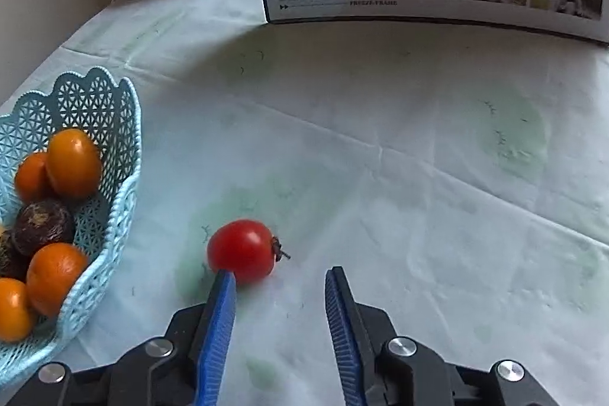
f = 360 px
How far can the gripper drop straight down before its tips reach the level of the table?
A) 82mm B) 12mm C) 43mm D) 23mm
D) 23mm
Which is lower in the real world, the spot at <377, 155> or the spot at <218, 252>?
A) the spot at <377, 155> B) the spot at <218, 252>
A) the spot at <377, 155>
